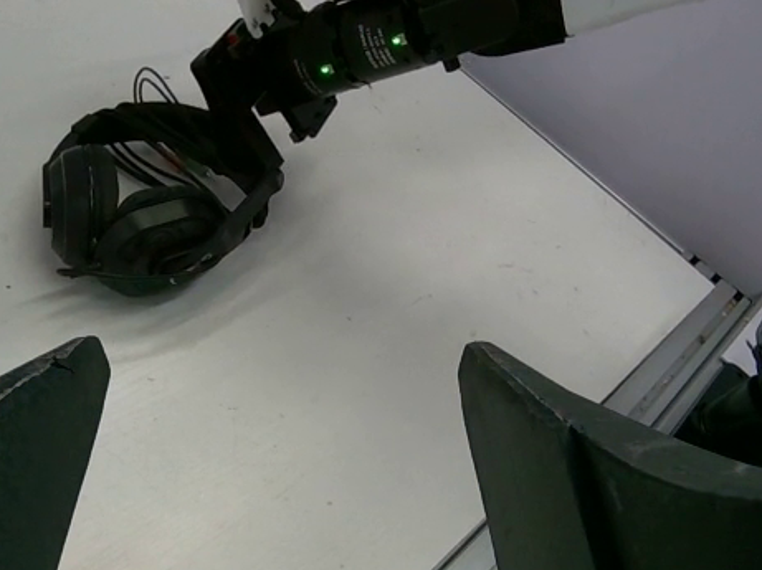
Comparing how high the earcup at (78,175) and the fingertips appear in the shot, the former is higher.
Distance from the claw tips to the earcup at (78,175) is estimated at 313 mm.
